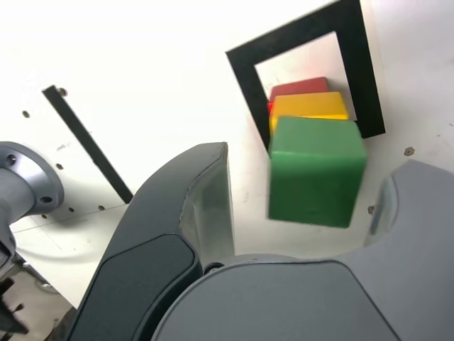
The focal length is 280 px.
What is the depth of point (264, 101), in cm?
23.2
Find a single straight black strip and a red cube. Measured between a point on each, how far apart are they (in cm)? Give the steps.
Single straight black strip: pixel (85, 139), depth ≈ 29.8 cm
Red cube: pixel (299, 88), depth ≈ 21.2 cm
Difference in the image plane ≈ 21.0 cm
Depth difference = 29.8 - 21.2 = 8.6 cm
Straight-line distance = √(difference in the image plane² + depth difference²) = √(21.0² + 8.6²) = 22.7 cm
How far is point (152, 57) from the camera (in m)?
0.233
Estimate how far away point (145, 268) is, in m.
0.067
